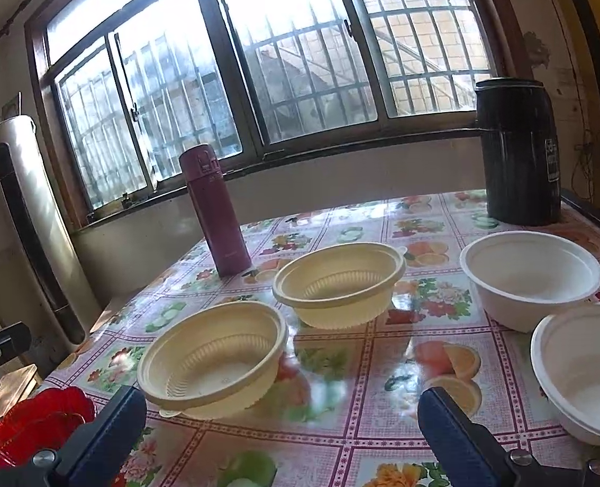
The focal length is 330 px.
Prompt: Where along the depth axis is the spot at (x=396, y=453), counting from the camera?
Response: Along the camera's viewing axis, the spot at (x=396, y=453) is 17.2 cm out.

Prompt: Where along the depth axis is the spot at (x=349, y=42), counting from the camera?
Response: Along the camera's viewing axis, the spot at (x=349, y=42) is 134.4 cm out.

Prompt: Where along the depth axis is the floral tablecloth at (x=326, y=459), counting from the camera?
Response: Along the camera's viewing axis, the floral tablecloth at (x=326, y=459) is 18.1 cm out.

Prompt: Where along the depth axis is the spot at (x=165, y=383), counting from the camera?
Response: Along the camera's viewing axis, the spot at (x=165, y=383) is 26.7 cm out.

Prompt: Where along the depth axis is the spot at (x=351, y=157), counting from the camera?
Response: Along the camera's viewing axis, the spot at (x=351, y=157) is 131.1 cm out.

